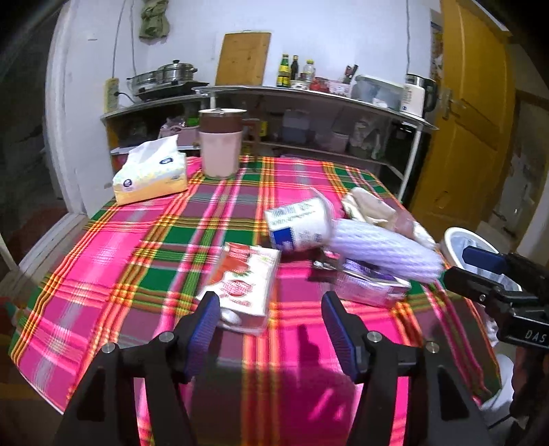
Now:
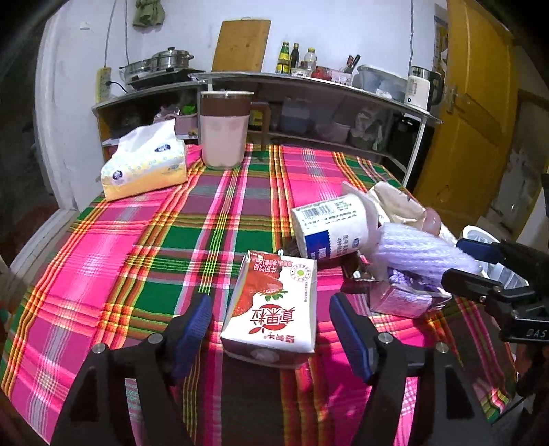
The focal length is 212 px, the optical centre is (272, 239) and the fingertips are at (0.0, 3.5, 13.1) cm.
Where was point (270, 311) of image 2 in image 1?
[236, 284]
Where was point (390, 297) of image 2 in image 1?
[345, 283]
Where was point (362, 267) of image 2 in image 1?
[325, 259]
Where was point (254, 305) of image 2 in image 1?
[224, 279]
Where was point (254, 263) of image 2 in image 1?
[230, 251]
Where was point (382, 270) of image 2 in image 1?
[340, 260]
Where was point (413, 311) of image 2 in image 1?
[371, 298]
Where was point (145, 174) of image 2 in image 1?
[151, 182]
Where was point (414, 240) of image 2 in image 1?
[364, 233]
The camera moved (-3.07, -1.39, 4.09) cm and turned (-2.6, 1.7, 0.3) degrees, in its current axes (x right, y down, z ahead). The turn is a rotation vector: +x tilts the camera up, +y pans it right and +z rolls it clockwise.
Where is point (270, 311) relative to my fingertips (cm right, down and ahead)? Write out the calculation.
In image 1: (236, 284)
Lens distortion: small
Without the rotation = (236, 284) rotated by (2.6, -1.7, -0.3) degrees = (230, 274)
Parallax in x = 230 − 270 = -40 px
Pixels from centre = 230 − 272 = -42 px
Depth = (focal length × move right − pixels from centre × move ahead) / parallax = (212 × (-3.07) − (-42) × 4.09) / (-40) = (-650.84 − (-171.78)) / (-40) = -479.06 / (-40) = 12.0 cm
Right of the camera ≈ -0.1 cm
Down from the camera ≈ 4.3 cm
Offset = (right, down, depth) − fingertips = (-0.1, 4.3, 12.0) − (0.0, 3.5, 13.1) = (-0.1, 0.8, -1.1) cm
Would the fingertips close on that exact spot? yes
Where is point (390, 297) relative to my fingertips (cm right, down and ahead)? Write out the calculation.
In image 1: (345, 283)
Lens distortion: too large to triangulate
Depth ≈ 14.0 cm
Right of the camera ≈ 9.1 cm
Down from the camera ≈ 4.5 cm
Offset = (right, down, depth) − fingertips = (9.1, 4.5, 14.0) − (0.0, 3.5, 13.1) = (9.1, 1.0, 0.9) cm
Would the fingertips close on that exact spot? no
